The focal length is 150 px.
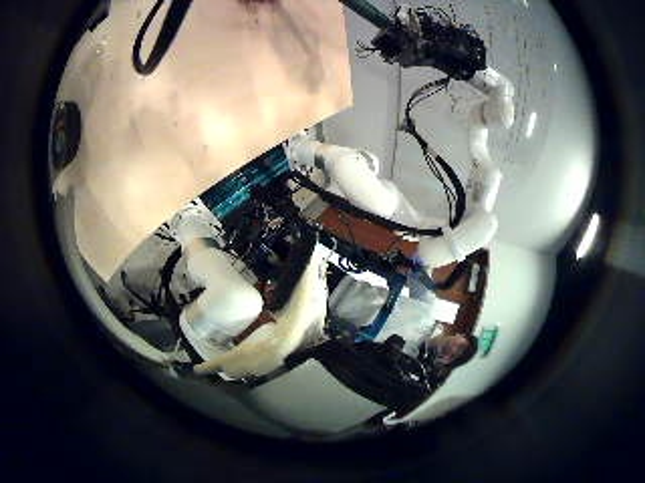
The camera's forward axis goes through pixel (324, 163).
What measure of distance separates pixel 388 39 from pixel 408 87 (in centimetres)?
85.2

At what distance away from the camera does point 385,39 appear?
0.796ft

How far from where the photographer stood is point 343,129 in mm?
1441

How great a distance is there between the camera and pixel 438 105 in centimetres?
83.8

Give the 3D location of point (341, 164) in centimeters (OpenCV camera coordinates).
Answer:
(4.4, 0.2, 39.3)

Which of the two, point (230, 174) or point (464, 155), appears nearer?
point (230, 174)

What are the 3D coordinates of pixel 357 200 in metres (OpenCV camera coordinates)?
(0.077, 0.086, 0.345)

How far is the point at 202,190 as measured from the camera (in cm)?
31.3

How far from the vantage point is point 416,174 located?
1.200m

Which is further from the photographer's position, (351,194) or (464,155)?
(464,155)

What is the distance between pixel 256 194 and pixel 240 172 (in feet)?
0.309

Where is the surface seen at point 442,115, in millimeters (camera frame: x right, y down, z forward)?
(804, -325, 850)

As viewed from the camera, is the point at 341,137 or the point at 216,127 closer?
the point at 216,127

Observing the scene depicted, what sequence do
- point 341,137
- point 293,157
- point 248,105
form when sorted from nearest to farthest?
point 248,105 → point 293,157 → point 341,137

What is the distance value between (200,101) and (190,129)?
2.62 inches

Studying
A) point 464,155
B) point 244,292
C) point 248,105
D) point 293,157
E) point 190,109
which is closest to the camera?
point 244,292

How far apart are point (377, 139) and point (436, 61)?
1.029 m

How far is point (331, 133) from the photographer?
1.558m

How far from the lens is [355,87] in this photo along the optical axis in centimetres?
114.7

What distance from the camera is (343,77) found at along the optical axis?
2.165ft

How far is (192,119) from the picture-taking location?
260 mm

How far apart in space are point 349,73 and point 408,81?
19.70 inches
